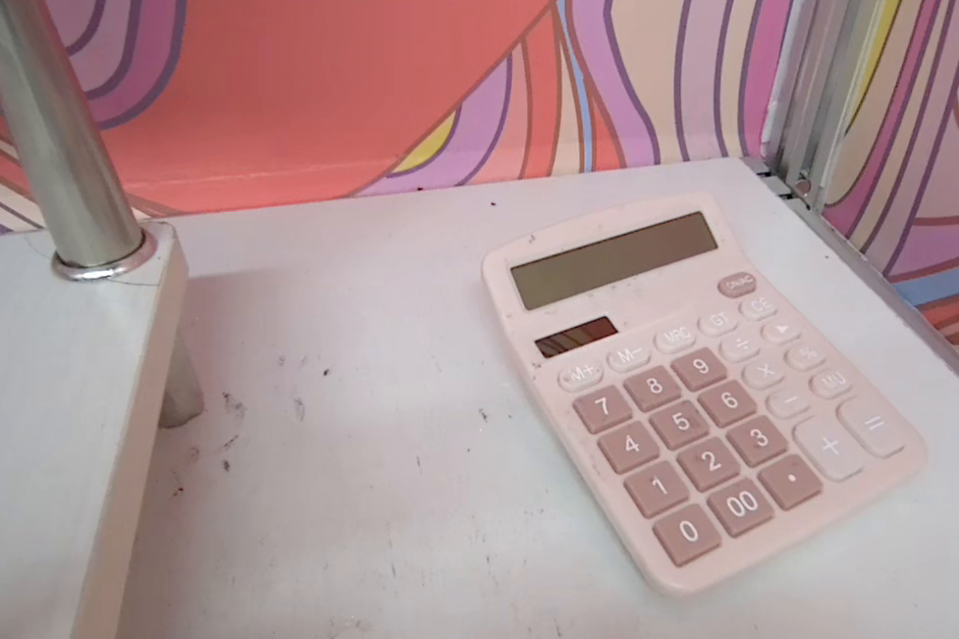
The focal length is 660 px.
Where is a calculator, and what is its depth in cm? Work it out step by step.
Position in the image: (732, 438)
Edge pixels: (602, 211), (802, 540)
Size in pixels = √((802 - 602)² + (540 - 211)²) = 385 px
Real size ≈ 15.2 cm
Depth = focal length · real size / size in pixels = 660 · 15.2 / 385 = 26.1 cm
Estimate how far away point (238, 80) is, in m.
0.38
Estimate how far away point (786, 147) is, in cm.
46.2
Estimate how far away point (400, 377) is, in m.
0.28
